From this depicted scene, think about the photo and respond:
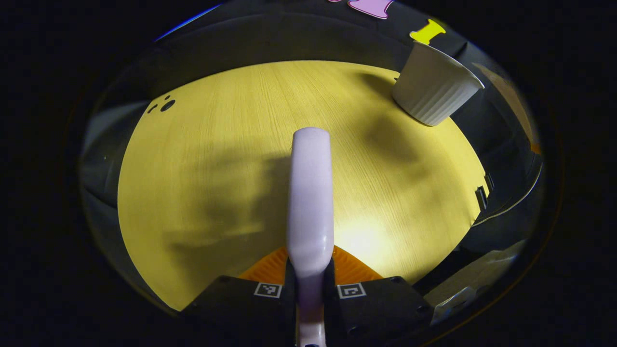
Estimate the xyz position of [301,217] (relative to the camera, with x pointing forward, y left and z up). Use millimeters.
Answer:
(108, 5, -34)

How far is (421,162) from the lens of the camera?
0.25 metres

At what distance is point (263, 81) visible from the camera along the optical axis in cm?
30.0

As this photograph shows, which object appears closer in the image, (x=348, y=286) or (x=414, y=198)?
(x=348, y=286)

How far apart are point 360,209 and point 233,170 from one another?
19.1 cm

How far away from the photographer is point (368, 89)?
12.73 inches

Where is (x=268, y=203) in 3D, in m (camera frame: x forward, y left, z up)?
(0.193, 0.053, -0.041)

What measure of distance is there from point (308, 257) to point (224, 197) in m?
0.15

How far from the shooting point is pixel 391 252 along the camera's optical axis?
178mm

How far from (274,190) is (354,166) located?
0.409ft

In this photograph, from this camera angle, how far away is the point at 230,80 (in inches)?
11.75

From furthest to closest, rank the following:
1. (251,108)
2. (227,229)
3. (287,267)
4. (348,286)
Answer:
(251,108), (227,229), (287,267), (348,286)

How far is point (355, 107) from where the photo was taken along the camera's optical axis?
0.28m

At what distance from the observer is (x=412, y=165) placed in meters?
0.24

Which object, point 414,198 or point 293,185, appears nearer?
point 293,185

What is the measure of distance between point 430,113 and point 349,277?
40.2cm

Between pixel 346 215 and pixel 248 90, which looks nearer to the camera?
pixel 346 215

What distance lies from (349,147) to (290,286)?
0.23 m

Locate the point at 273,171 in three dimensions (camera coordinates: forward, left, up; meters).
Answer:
(0.211, 0.050, 0.008)

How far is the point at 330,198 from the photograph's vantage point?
119 millimetres

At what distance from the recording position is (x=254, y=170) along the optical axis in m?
0.21

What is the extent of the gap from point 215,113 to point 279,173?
20.6 centimetres

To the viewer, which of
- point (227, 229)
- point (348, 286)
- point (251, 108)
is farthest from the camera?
point (251, 108)
